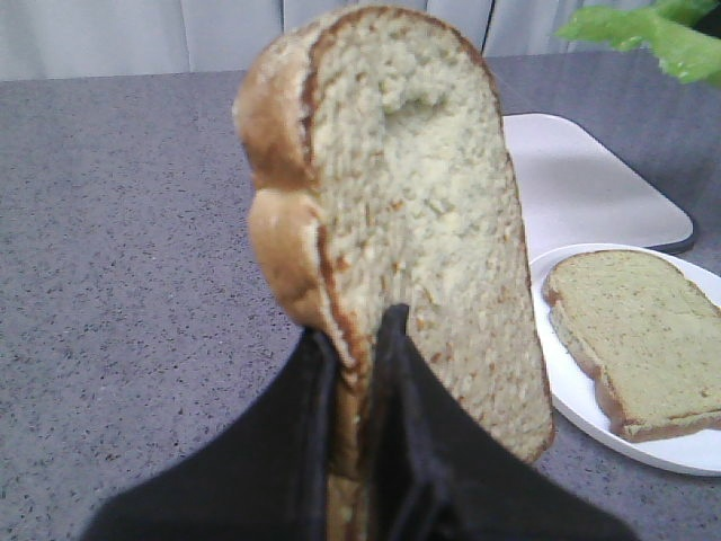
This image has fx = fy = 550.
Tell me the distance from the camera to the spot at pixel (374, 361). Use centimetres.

11.0

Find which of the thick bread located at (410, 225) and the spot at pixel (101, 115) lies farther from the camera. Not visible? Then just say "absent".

spot at pixel (101, 115)

